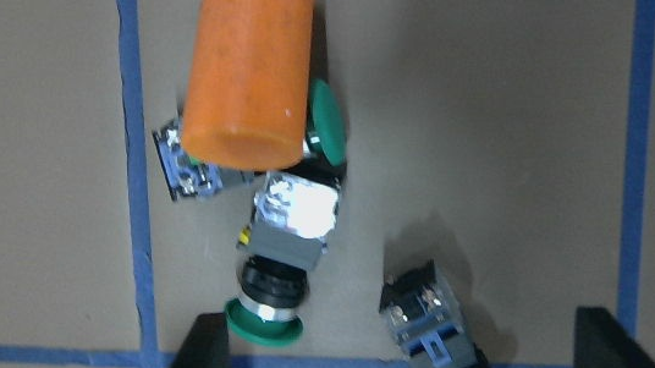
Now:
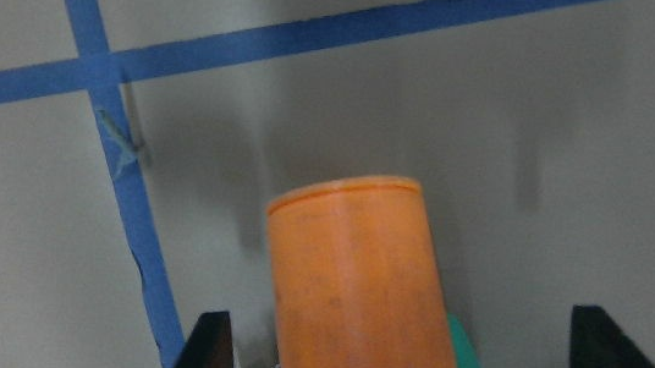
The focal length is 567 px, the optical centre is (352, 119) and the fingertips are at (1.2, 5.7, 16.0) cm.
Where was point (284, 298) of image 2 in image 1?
[204, 4]
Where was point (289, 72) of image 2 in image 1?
out of view
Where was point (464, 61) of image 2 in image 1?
out of view
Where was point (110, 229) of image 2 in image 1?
out of view
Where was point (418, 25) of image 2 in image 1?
out of view
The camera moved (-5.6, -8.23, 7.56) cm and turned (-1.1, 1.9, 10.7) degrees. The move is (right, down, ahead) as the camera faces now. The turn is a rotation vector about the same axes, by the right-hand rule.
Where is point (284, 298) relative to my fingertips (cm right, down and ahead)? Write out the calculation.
In image 1: (204, 4)
Lens distortion: small
Corrected for the turn = (204, 4) rotated by (1.1, -1.9, -10.7) degrees = (163, 23)
Disparity in y = 23 - 298 = -275 px
Pixels from centre = 23 - 119 = -96 px
Depth = (focal length * move down - pixels from centre * move ahead) / disparity = (567 * (-8.23) - (-96) * 7.56) / (-275) = (-4666.41 - (-725.76)) / (-275) = -3940.65 / (-275) = 14.3 cm
Right of the camera = (x - centre x) * depth / focal length = (284 - 352) * 14.3 / 567 = -1.7 cm
Down from the camera = (y - centre y) * depth / focal length = (298 - 119) * 14.3 / 567 = 4.5 cm
From the fingertips = (right, down, depth) - fingertips = (-1.7, 4.5, 14.3) - (1.2, 5.7, 16.0) = (-2.9, -1.2, -1.7) cm
Would the fingertips close on that exact spot? maybe
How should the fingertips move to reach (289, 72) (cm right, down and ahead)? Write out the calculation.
In image 1: out of view, so can't triangulate
Depth by eye ~ 17.9 cm
Right of the camera = (x - centre x) * depth / focal length = (289 - 352) * 17.9 / 567 = -2.0 cm
Down from the camera = (y - centre y) * depth / focal length = (72 - 119) * 17.9 / 567 = -1.5 cm
From the fingertips = (right, down, depth) - fingertips = (-2.0, -1.5, 17.9) - (1.2, 5.7, 16.0) = (-3.2, -7.2, 1.9) cm
Would the fingertips close on that exact spot? no
